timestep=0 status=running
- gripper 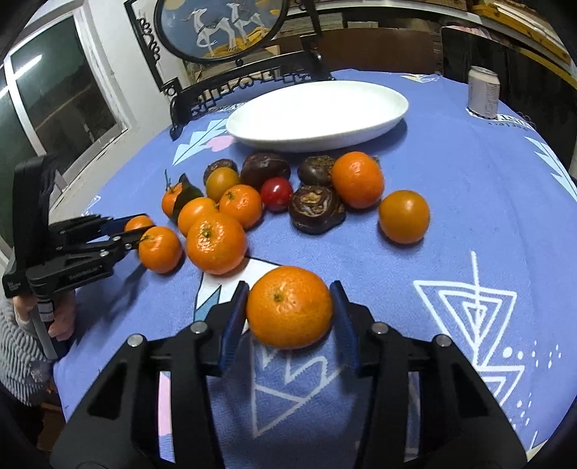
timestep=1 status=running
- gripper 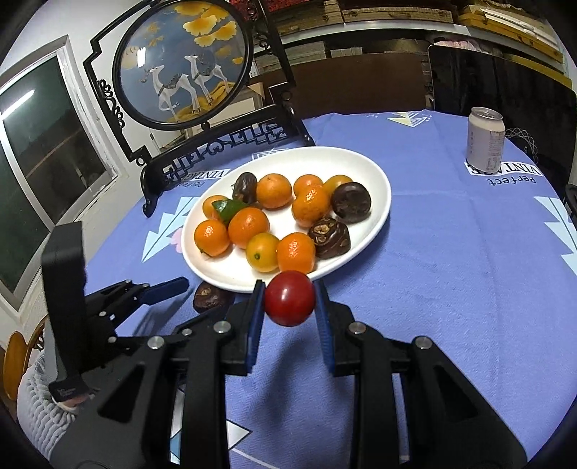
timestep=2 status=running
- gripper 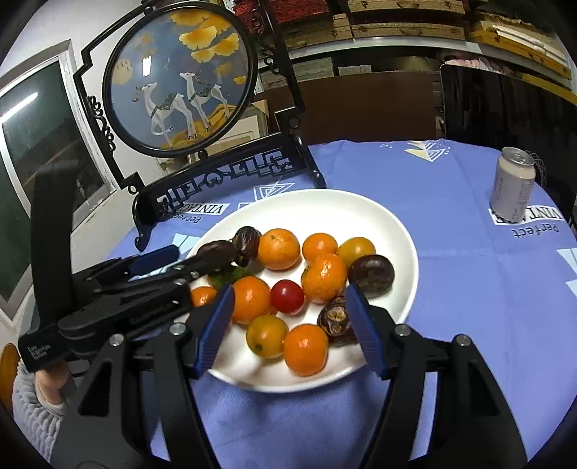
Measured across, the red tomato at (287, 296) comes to 1.3 inches.
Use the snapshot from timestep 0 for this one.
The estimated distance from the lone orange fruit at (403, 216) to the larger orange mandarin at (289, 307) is 3.5 inches.
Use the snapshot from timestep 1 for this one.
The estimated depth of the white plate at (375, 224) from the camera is 7.3 inches.
